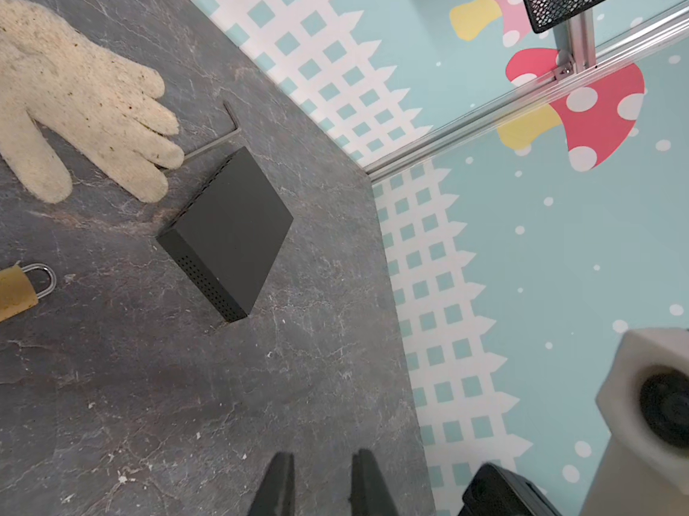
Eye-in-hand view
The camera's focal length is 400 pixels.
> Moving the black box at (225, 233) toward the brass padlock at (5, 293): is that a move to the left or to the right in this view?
Left
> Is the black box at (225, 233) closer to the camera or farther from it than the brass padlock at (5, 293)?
Farther
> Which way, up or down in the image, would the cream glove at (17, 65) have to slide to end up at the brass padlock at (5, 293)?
Down
